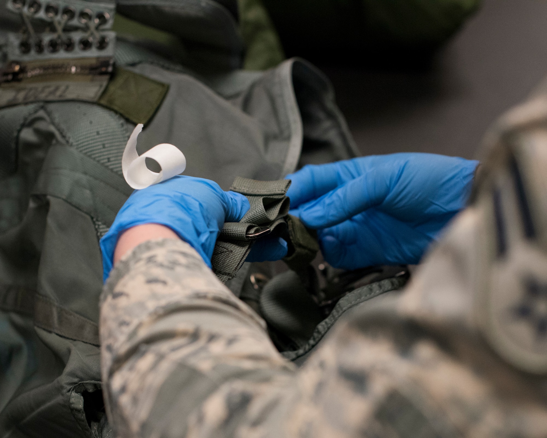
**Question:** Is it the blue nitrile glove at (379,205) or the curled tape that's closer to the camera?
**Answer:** curled tape

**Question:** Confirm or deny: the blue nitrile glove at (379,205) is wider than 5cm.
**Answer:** Yes

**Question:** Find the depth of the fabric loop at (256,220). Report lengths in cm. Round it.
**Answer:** 45

